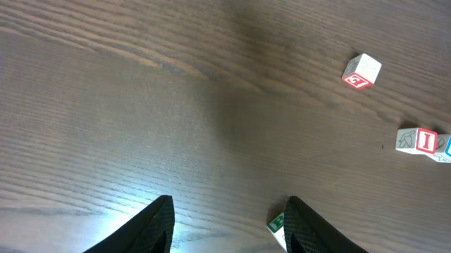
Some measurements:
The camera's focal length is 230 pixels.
Before grasping the cube at (276,224), what lateral and vertical alignment move is needed? Roughly is fine.
=> 6 cm to the right, then 15 cm down.
Quick one: lateral offset from the jaws to the block at (363,67)? Roughly is fine.
=> 17 cm to the right.
So how far away from us is the cube at (276,224) in this picture? Roughly is fine.
=> 27 cm.
